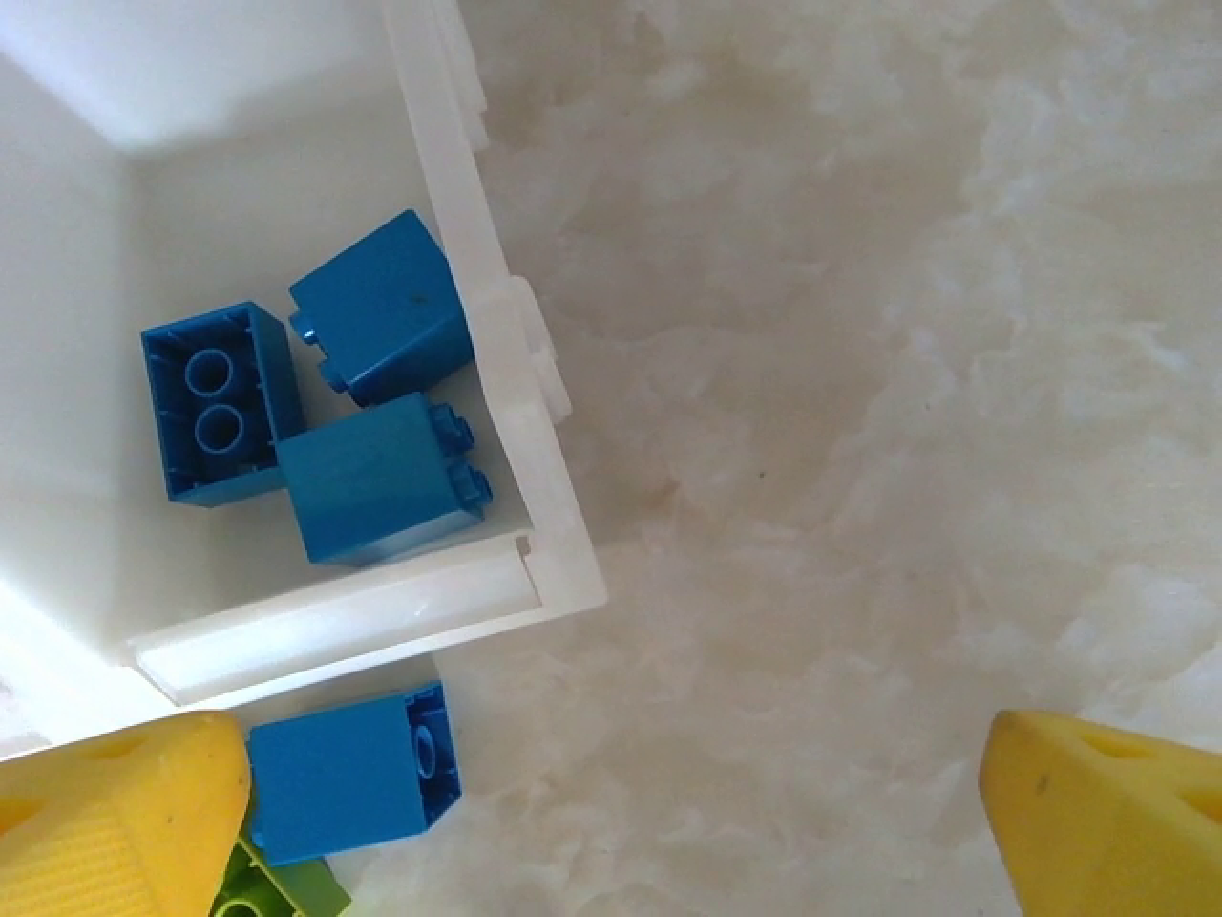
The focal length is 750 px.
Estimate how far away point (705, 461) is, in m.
0.212
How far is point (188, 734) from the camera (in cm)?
8.2
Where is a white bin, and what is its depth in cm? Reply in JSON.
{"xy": [197, 151], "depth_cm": 23.2}
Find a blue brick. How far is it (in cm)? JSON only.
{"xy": [379, 306], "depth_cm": 18.9}
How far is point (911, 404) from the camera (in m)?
0.211
